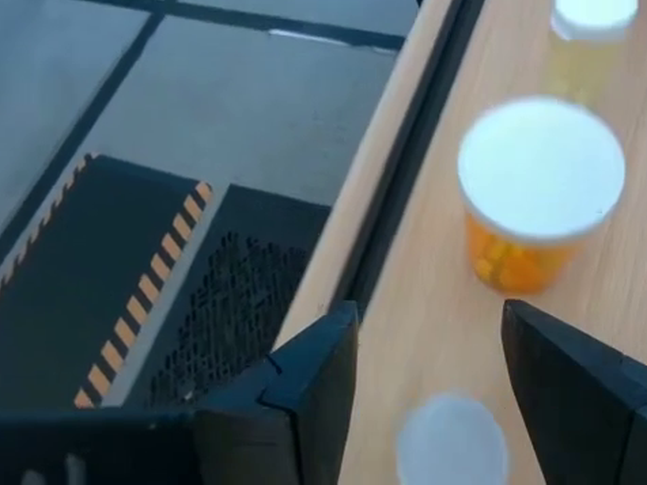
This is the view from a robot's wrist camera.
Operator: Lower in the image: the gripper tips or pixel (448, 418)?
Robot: pixel (448, 418)
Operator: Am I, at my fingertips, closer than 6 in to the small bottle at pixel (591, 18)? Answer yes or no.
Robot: yes
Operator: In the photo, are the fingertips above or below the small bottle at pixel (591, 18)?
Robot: below
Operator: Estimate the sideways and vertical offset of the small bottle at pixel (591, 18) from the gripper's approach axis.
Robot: right: 2.2 in, up: 3.0 in
